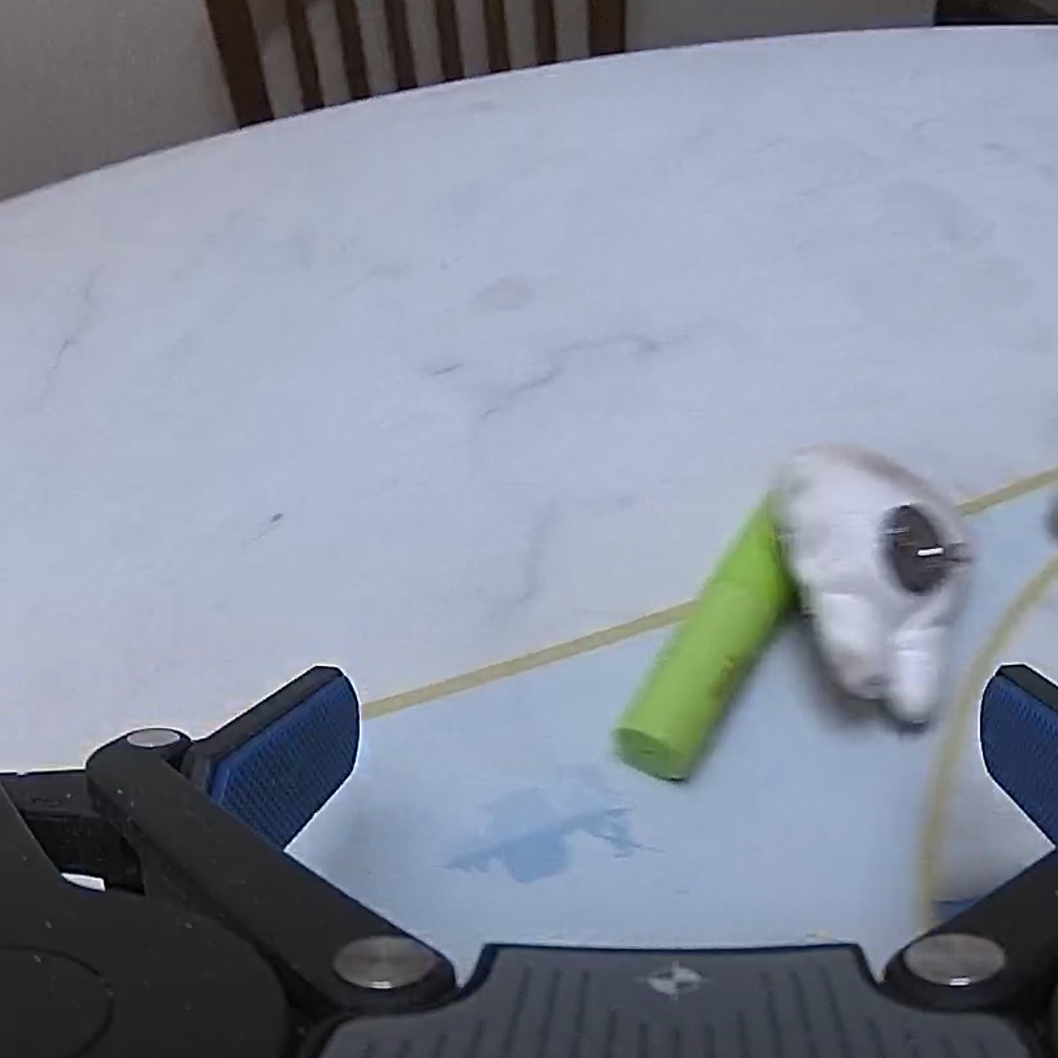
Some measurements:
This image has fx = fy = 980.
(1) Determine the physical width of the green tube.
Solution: 17 mm.
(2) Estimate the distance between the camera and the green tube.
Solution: 190 mm.
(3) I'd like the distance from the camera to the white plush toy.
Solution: 190 mm.
